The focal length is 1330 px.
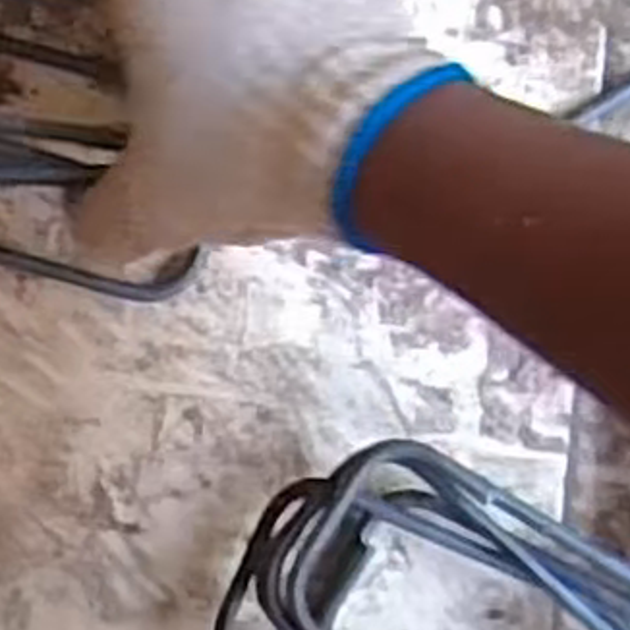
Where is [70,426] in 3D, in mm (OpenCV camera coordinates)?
(-91, 42, 496)

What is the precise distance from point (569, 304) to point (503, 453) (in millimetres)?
186

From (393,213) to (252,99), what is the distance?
5.7 centimetres

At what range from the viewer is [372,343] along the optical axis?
514 millimetres

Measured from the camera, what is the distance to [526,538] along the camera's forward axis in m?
0.497

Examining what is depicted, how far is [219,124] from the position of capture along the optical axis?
0.395 meters

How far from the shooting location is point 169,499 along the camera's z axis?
0.504 metres

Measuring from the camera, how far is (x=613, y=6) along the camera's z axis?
20.45 inches

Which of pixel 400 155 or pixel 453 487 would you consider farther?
pixel 453 487

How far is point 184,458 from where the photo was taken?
19.85 inches

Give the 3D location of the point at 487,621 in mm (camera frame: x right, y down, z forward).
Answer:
(64, 115, 528)

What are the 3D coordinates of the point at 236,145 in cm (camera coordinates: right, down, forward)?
(-2.3, -5.0, 39.5)

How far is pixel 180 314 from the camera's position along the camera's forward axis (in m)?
0.499

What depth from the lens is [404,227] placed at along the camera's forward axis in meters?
0.368

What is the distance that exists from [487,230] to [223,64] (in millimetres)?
95

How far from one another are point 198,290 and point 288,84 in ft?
0.431

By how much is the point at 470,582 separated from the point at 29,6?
274mm

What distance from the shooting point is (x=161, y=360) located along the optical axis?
50.0 centimetres

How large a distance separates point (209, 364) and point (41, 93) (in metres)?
0.119

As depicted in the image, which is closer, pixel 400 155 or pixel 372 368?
pixel 400 155
